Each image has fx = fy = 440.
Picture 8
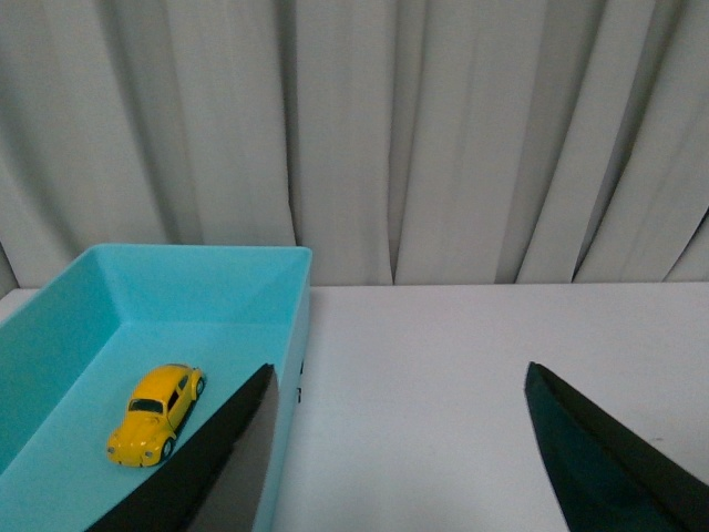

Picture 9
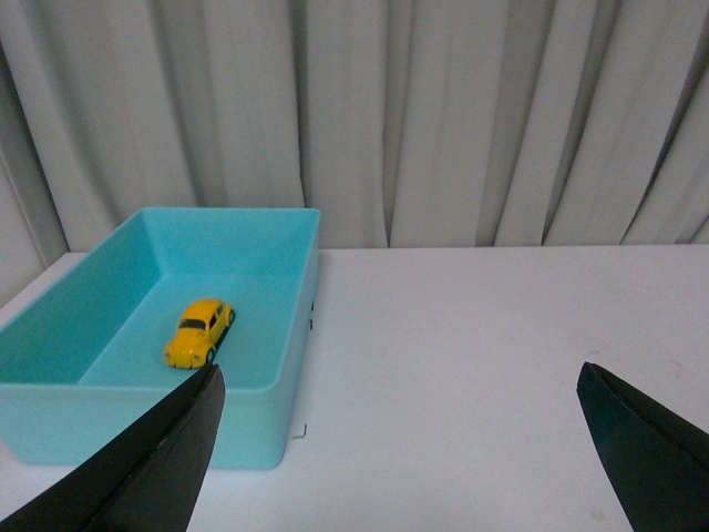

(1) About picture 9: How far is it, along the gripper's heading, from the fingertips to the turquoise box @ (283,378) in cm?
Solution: Looks like 15.9 centimeters.
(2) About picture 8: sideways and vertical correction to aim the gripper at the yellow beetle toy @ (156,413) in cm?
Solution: You'd go 16.8 centimeters to the left and 20.7 centimeters down.
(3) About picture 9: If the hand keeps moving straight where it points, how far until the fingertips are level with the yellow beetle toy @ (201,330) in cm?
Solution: Approximately 28.0 centimeters.
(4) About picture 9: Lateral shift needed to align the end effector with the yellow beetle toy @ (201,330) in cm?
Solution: Around 16.3 centimeters to the left.
